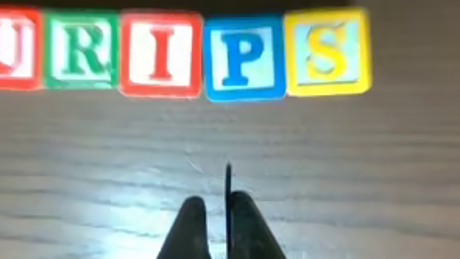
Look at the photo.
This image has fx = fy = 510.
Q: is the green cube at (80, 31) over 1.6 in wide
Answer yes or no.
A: No
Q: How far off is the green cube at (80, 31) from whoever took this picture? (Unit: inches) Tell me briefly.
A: Depth: 7.4 in.
